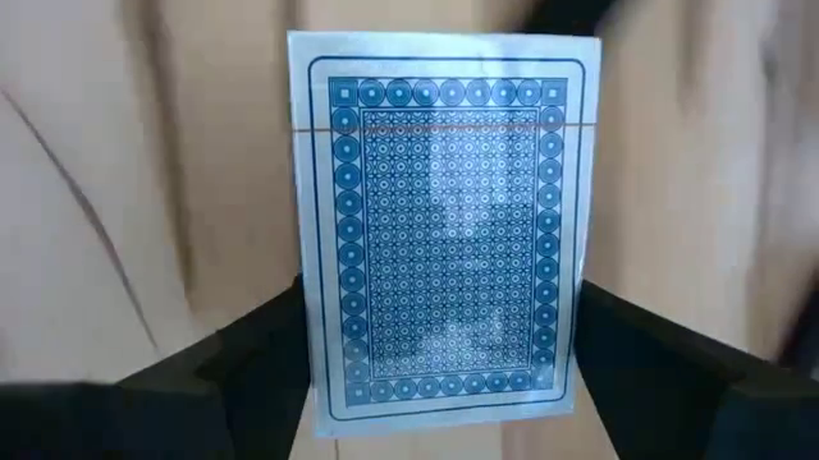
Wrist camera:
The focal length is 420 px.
Q1. How should the jaws travel relative to themselves to get to the card box at (445, 230) (cm)? Answer in a sentence.
A1. The three-part move needed to put the fingertips on the card box at (445, 230) is 0.2 cm to the left, 2.5 cm up and 1.2 cm back.

